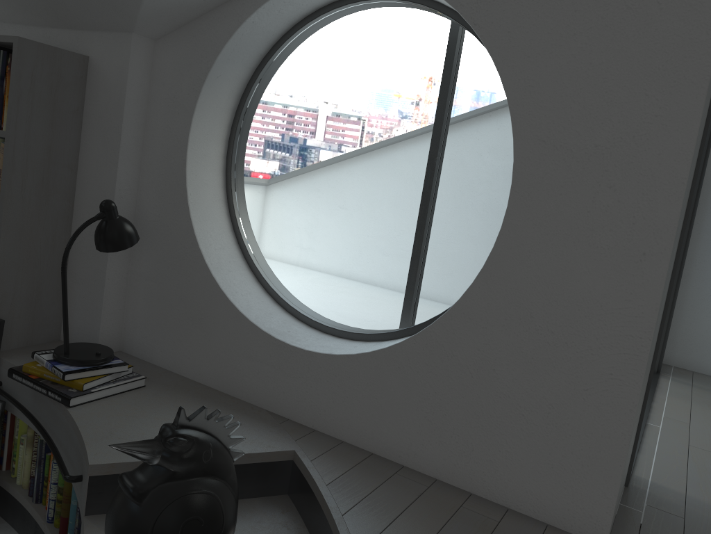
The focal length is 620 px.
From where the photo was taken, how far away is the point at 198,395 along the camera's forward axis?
2.60 meters

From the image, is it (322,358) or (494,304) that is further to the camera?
(322,358)

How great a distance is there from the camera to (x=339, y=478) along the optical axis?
2.09 meters

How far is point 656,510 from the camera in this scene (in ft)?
7.31

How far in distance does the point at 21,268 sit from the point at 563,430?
92.6 inches

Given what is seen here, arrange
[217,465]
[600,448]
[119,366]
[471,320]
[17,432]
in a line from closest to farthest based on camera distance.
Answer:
[217,465] → [600,448] → [471,320] → [119,366] → [17,432]

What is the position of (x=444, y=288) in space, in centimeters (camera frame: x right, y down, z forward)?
(563, 257, 3914)

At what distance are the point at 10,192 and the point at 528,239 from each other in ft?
7.05

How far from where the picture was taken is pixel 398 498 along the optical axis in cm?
202

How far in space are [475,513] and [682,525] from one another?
77 centimetres

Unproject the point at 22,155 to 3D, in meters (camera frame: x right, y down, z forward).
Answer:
(-1.44, -0.40, 2.66)

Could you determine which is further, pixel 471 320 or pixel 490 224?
pixel 490 224

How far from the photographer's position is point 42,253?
283 centimetres

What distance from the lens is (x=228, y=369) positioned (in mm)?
2660

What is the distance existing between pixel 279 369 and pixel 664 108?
168 centimetres

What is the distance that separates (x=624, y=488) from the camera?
2.36 meters

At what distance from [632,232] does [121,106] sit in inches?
85.2

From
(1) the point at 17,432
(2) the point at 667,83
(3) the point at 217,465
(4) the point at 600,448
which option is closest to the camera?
(3) the point at 217,465

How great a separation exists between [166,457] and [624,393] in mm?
1343

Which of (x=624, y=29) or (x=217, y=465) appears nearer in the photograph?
(x=217, y=465)

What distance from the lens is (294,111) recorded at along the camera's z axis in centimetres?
3258

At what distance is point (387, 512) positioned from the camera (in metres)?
1.93

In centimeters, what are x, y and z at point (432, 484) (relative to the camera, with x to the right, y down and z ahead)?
(27, 82, 215)
